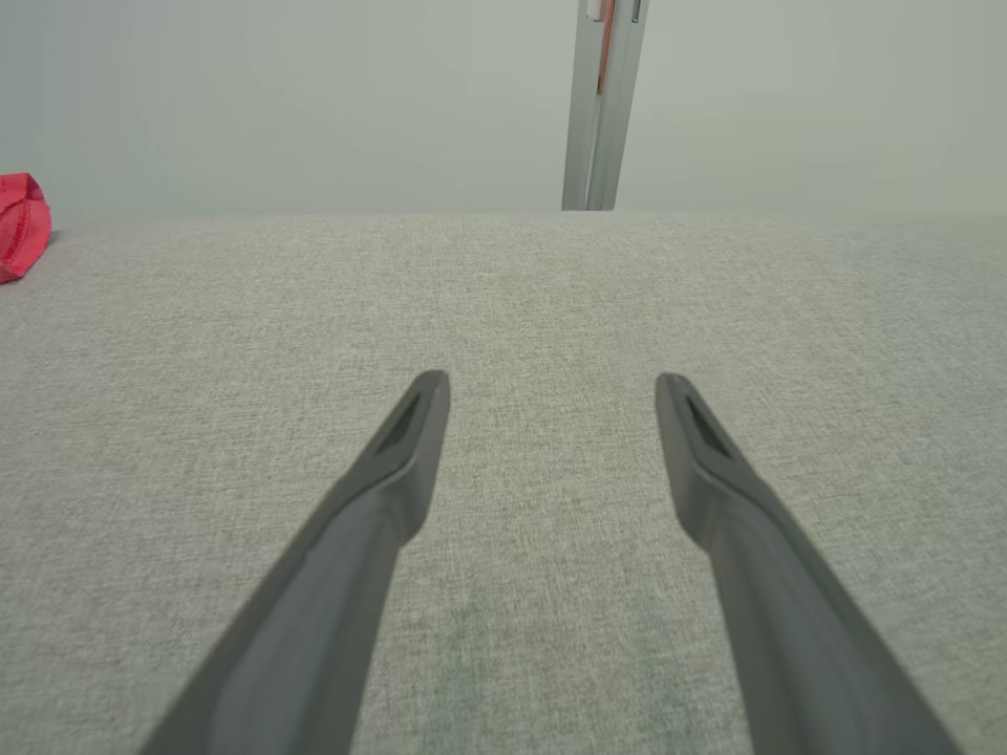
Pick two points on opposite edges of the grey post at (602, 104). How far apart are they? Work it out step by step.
Real size ≈ 7.8 cm
Edges: (569, 99), (630, 109)
Size in pixels = √((630 − 569)² + (109 − 99)²) = 62 px
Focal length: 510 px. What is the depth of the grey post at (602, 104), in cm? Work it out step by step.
Distance = focal length × real size / size in pixels = 510 × 7.8 / 62 = 64.2 cm
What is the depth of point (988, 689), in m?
0.135
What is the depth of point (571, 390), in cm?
21.0
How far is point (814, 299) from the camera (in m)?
0.281
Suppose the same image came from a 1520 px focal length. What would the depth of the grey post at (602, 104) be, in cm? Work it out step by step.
Distance = focal length × real size / size in pixels = 1520 × 7.8 / 62 = 191.2 cm
